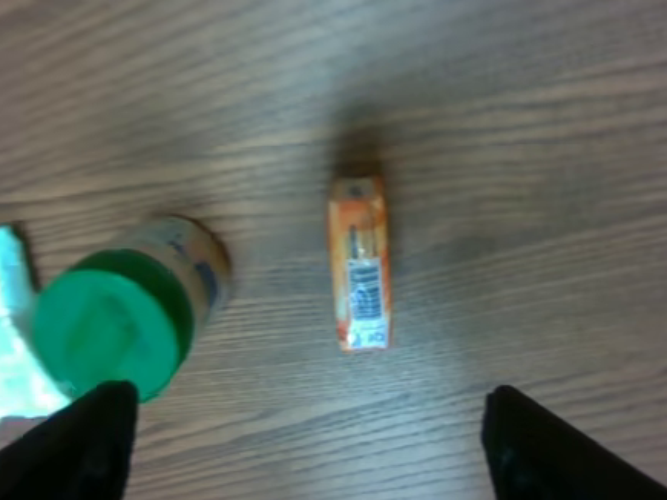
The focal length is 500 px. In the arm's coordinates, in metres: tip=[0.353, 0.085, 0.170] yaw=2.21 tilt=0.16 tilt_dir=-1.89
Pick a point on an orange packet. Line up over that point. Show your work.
Orange packet: pixel (356, 204)
Spot straight below the gripper: (341, 224)
Gap right in the picture ≈ 0.007 m
Gap up in the picture ≈ 0.009 m
Picture right, in the arm's axes = (cos(yaw), sin(yaw)) = (cos(2.21), sin(2.21)) = (-0.597, 0.803)
Picture up, in the arm's axes = (-sin(yaw), cos(yaw)) = (-0.803, -0.597)
Move = gap right * picture right + gap up * picture up = 0.007 * (-0.597, 0.803) + 0.009 * (-0.803, -0.597) = (-0.011, 0.000) m
Target = tip + move = (0.353, 0.085) + (-0.011, 0.000) = (0.342, 0.085) m
Distance to move = sqrt((-0.011)^2 + 0.000^2) = 0.011 m
Already lined up (within 0.02 m)? 0.011 < 0.02, so yes
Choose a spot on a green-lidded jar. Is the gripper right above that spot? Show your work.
Green-lidded jar: pixel (124, 312)
Spot straight below the gripper: (341, 224)
Gap right in the picture ≈ -0.086 m
Gap up in the picture ≈ -0.031 m
Picture right, in the arm's axes = (cos(yaw), sin(yaw)) = (cos(2.21), sin(2.21)) = (-0.597, 0.803)
Picture up, in the arm's axes = (-sin(yaw), cos(yaw)) = (-0.803, -0.597)
Move = gap right * picture right + gap up * picture up = -0.086 * (-0.597, 0.803) + (-0.031) * (-0.803, -0.597) = (0.076, -0.051) m
Target = tip + move = (0.353, 0.085) + (0.076, -0.051) = (0.429, 0.034) m
Distance to move = sqrt(0.076^2 + (-0.051)^2) = 0.092 m
Lined up (within 0.02 m)? 0.092 >= 0.02, so no
